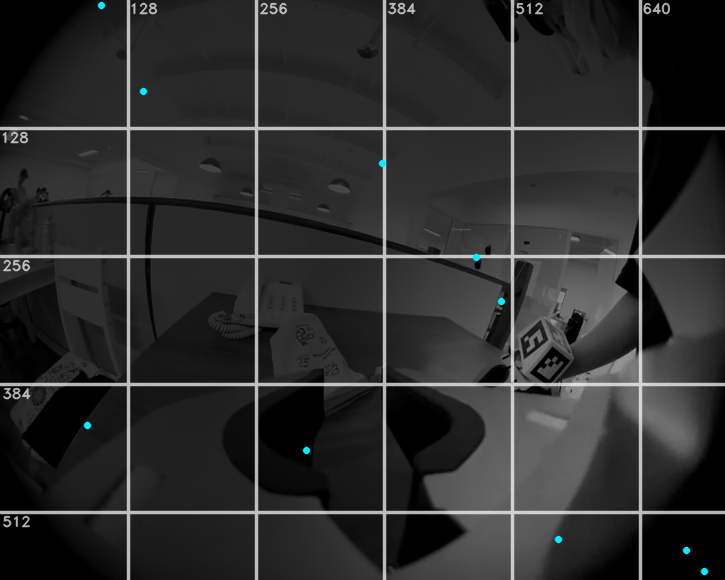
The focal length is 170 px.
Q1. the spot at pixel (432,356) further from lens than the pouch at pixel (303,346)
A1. yes

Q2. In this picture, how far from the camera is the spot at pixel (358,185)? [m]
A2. 4.93 meters

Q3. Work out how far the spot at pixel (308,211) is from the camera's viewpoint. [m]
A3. 5.21 meters

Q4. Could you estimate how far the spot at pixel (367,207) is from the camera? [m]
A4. 4.85 meters

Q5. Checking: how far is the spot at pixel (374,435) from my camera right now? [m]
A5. 0.18 meters

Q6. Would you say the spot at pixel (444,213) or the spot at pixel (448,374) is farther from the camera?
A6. the spot at pixel (444,213)

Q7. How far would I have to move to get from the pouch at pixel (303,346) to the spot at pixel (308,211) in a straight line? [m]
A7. 5.79 meters

